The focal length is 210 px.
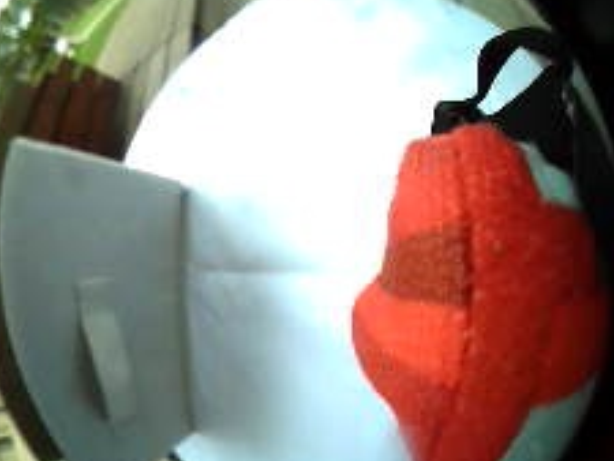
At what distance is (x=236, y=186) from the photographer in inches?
6.88

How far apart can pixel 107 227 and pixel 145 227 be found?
0.116ft

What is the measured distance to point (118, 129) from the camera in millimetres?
672

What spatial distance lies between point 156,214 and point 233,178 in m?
0.075

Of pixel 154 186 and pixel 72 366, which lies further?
pixel 154 186

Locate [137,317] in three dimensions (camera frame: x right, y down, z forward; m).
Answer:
(-0.122, 0.071, 0.118)

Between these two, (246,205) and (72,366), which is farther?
(246,205)

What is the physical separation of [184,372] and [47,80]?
140.8cm

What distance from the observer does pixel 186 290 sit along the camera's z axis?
177 mm

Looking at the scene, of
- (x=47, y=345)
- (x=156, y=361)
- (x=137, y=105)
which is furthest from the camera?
(x=137, y=105)

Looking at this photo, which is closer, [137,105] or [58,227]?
[58,227]

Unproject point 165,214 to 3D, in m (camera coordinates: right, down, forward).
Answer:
(-0.120, -0.015, 0.154)

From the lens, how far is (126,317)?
108mm

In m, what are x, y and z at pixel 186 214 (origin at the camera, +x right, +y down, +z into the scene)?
(-0.114, -0.016, 0.181)

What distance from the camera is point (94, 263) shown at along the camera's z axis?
0.281 feet

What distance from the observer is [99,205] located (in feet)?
0.299

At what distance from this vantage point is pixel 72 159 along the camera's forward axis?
0.069 meters

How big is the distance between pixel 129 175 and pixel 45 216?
0.074 metres

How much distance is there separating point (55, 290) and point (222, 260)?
13.3cm

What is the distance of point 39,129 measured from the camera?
340 mm

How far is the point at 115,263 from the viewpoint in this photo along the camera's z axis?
4.06 inches

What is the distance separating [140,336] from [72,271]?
0.079 m

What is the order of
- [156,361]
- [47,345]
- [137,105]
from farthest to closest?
[137,105] → [156,361] → [47,345]
